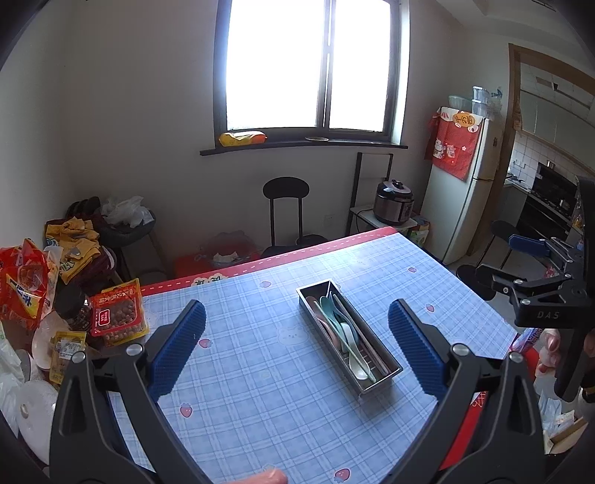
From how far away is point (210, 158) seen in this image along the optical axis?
3.630 feet

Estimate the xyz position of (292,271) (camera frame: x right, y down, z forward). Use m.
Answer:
(-0.016, 0.092, 0.642)

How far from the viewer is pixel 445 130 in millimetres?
1504

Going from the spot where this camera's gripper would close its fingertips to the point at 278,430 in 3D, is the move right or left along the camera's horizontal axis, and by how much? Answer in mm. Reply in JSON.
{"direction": "left", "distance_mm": 33}

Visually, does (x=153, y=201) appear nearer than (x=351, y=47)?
Yes

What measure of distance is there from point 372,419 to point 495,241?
112.44 inches

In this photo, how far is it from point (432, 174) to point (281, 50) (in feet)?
5.29

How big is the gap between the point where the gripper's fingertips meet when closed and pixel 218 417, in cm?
35.2

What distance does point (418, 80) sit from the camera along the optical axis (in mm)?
1384

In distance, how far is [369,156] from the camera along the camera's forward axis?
1.59 m

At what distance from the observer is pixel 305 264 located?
67.0 cm

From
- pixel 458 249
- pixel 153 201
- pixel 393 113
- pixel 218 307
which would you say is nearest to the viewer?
pixel 218 307

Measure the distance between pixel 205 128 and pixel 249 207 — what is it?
54.1 cm

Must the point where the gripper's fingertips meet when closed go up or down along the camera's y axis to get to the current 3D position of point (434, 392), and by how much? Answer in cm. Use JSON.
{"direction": "down", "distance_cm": 2.2}

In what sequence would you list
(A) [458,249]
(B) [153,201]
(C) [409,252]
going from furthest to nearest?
(A) [458,249]
(B) [153,201]
(C) [409,252]

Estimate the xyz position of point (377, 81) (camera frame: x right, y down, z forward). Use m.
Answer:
(0.637, -1.255, 1.439)

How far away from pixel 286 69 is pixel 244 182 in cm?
76.9

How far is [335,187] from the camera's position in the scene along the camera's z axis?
1.59 m

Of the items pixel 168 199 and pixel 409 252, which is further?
pixel 168 199

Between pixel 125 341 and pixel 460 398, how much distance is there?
540 mm

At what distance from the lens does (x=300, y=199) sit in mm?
1262

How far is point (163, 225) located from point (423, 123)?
2.17 metres

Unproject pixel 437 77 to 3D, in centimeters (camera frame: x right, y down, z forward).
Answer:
(128.4, -148.0, 141.0)

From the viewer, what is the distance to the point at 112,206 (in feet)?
2.65

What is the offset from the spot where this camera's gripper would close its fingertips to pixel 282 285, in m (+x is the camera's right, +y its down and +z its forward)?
(-0.040, 0.089, 0.463)

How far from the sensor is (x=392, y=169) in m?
1.76
